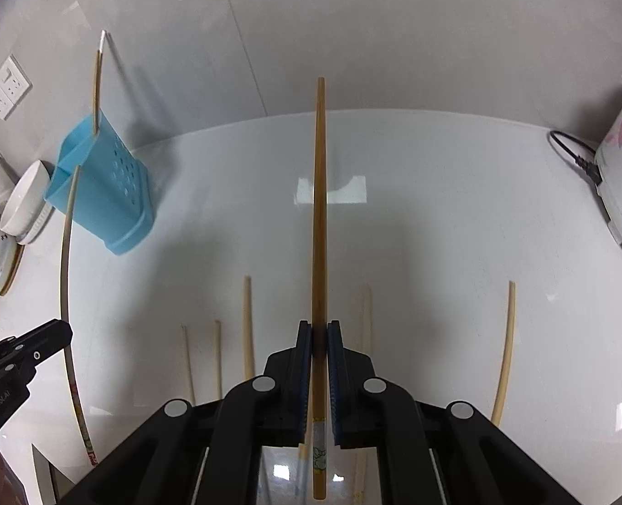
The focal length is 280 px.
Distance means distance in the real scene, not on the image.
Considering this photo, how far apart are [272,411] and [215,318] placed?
19.9cm

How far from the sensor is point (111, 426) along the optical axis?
20.9cm

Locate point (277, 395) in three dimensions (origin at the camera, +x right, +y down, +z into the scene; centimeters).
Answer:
(-1.0, 4.1, 7.2)

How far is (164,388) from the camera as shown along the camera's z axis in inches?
8.82

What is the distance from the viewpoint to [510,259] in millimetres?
226

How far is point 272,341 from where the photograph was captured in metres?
0.231

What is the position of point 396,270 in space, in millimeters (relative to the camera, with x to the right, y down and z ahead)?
(76, 16, 242)

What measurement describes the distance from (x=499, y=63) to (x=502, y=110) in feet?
0.271

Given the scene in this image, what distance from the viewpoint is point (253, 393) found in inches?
2.79

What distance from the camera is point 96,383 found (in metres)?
0.234

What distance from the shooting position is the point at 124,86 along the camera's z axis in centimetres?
28.9

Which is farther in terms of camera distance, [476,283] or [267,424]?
[476,283]

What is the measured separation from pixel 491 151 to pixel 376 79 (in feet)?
0.564

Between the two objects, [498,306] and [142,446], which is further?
[498,306]

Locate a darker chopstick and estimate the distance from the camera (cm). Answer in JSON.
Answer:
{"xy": [319, 219], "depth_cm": 13.4}

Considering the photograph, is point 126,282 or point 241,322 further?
point 126,282

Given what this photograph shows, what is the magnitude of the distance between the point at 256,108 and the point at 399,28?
0.717 ft

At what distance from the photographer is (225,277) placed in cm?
26.7
